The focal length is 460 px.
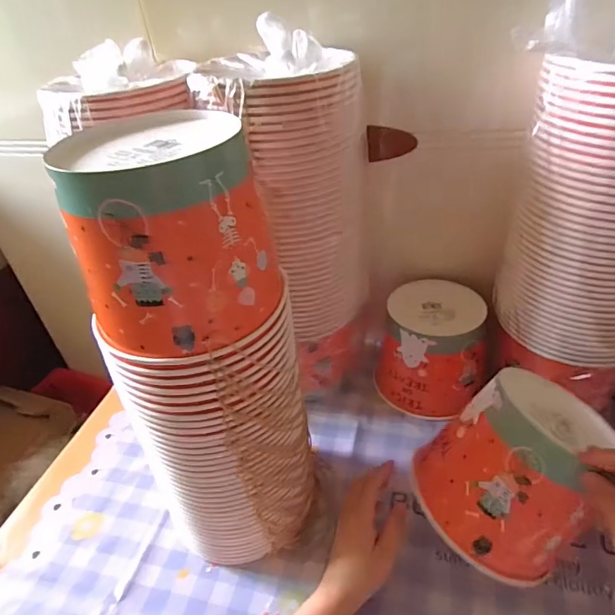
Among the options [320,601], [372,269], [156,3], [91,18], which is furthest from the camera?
[91,18]

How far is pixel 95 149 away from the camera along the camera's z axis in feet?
1.07

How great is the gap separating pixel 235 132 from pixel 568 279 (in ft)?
1.19

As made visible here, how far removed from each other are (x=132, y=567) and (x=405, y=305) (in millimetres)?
456

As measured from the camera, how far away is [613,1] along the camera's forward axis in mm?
386

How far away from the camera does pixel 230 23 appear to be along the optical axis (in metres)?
0.61

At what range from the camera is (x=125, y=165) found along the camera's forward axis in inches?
12.16

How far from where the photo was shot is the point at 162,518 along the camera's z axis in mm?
538

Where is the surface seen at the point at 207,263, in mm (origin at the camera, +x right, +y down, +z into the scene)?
(-66, -29, 303)

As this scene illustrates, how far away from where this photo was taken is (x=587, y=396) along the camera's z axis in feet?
1.75

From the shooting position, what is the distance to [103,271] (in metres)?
0.30

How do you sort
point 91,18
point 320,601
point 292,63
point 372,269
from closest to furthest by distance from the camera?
point 320,601 < point 292,63 < point 372,269 < point 91,18

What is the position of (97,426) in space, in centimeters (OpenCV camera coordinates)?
(-29.9, 16.9, 65.7)

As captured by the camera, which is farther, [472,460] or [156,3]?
[156,3]

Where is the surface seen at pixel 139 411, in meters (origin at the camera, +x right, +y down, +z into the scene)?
(-0.139, 0.086, 0.381)

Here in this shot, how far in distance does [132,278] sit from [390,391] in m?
0.45

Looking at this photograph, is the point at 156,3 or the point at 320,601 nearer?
the point at 320,601

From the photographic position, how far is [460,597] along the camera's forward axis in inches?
18.02

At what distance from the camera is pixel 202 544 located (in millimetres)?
485

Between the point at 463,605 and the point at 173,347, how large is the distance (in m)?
0.38

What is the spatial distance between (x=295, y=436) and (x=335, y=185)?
0.857 ft

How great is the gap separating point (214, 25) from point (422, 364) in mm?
524

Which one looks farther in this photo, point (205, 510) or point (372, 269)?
point (372, 269)
